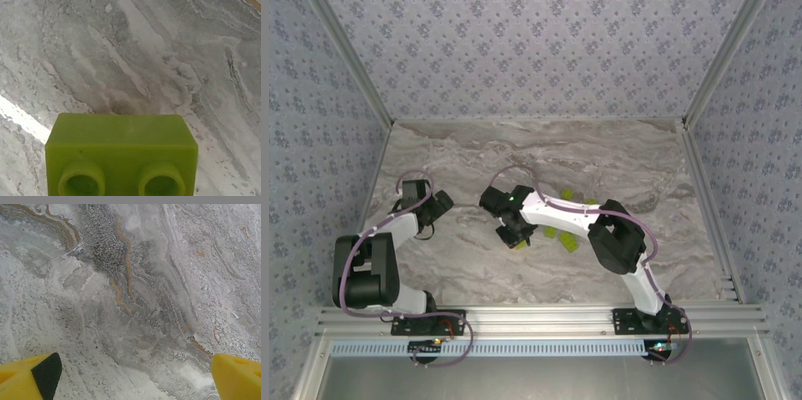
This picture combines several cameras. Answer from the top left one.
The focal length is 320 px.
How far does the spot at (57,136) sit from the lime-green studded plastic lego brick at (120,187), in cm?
1.7 cm
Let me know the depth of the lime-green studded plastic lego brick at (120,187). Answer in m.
0.066 m
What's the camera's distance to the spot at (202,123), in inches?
5.0 in
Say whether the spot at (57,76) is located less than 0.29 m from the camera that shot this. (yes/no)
yes
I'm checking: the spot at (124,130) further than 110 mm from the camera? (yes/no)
no
